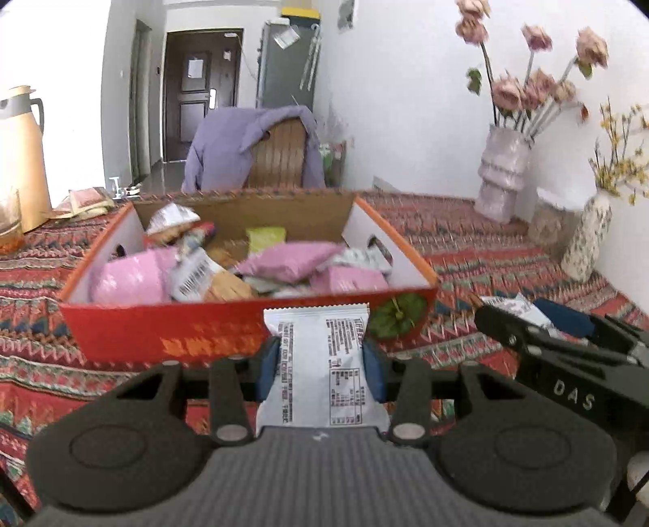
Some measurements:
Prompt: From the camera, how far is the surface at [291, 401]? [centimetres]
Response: 11.6

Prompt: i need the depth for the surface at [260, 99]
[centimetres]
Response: 263.0

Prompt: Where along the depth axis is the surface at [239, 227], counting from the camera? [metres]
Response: 0.416

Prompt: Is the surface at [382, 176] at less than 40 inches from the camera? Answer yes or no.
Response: no

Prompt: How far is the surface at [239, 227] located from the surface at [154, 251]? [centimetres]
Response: 18.8

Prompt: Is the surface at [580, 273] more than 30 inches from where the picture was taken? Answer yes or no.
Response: no

